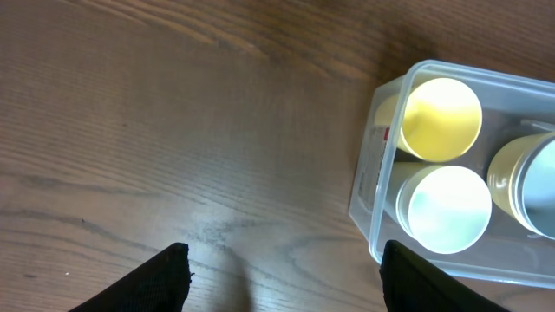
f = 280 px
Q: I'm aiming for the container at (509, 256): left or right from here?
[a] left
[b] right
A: b
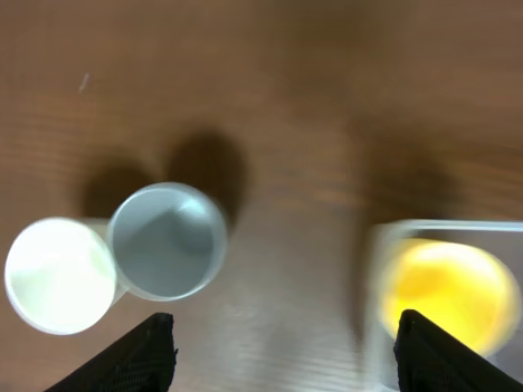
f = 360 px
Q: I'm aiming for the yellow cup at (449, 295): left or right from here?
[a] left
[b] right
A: b
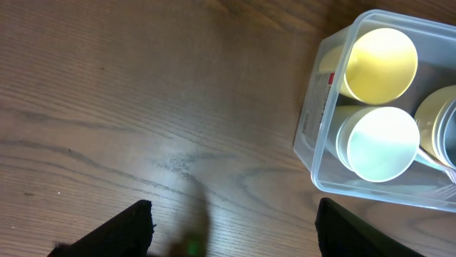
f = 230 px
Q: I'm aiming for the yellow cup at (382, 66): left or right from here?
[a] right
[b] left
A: a
